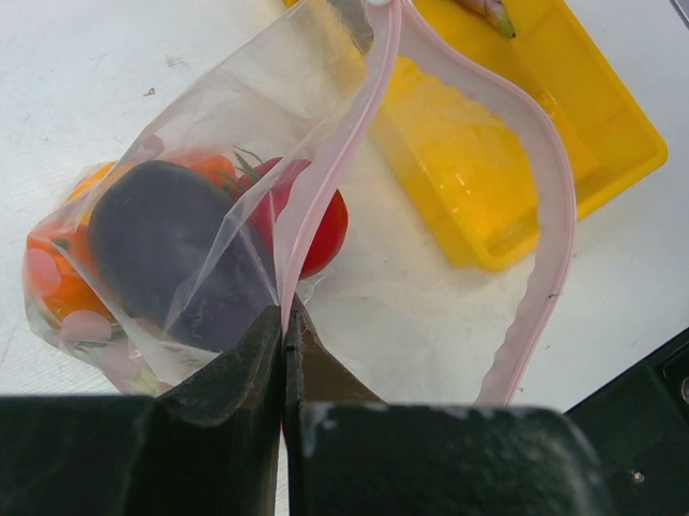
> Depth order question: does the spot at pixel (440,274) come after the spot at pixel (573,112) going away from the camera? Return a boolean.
false
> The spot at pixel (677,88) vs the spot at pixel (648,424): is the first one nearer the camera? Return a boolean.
false
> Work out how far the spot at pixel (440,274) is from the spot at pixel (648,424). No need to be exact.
approx. 24 cm
